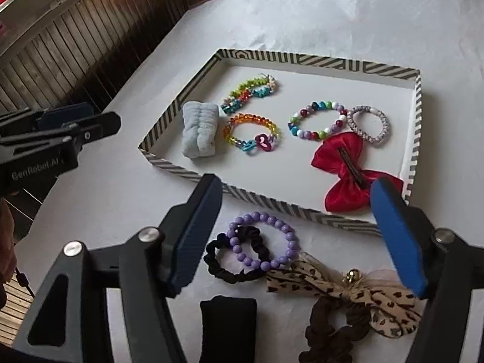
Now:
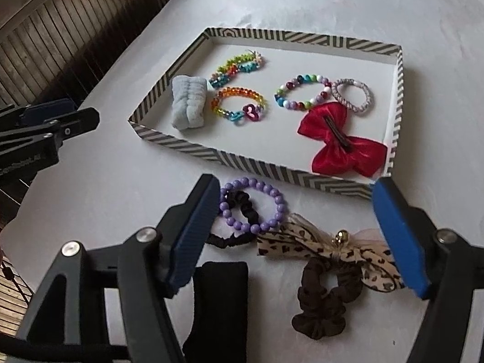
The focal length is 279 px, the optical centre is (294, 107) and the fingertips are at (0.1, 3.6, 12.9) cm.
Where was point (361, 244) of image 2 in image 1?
[372, 285]
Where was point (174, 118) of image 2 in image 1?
[185, 146]
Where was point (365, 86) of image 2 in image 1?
[381, 114]
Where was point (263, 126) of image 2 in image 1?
[275, 157]
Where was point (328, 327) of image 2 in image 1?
out of view
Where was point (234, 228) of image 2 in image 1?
[244, 263]
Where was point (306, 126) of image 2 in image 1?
[320, 159]
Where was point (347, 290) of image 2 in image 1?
[355, 330]
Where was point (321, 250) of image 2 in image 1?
[331, 290]
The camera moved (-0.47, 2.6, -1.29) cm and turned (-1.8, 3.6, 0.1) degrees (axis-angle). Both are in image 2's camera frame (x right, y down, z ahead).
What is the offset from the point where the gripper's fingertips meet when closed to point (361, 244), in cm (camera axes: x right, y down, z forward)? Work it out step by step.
Match in image 1: (372, 285)
Lens distortion: too large to triangulate
Depth ~ 21.7 cm
Right of the camera ~ 5.8 cm
Down from the camera ~ 12.0 cm
Offset = (right, down, depth) - fingertips = (5.8, 12.0, 21.7) - (0.1, 3.6, 12.9) = (5.7, 8.4, 8.8) cm
Is that point where the fingertips would close? no
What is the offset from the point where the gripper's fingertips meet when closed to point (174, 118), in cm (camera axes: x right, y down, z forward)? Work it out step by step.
Match in image 1: (185, 146)
Lens distortion: too large to triangulate
Depth ~ 33.3 cm
Right of the camera ~ -15.3 cm
Down from the camera ~ 1.3 cm
Offset = (right, down, depth) - fingertips = (-15.3, 1.3, 33.3) - (0.1, 3.6, 12.9) = (-15.4, -2.3, 20.4) cm
Is that point where the fingertips would close? no
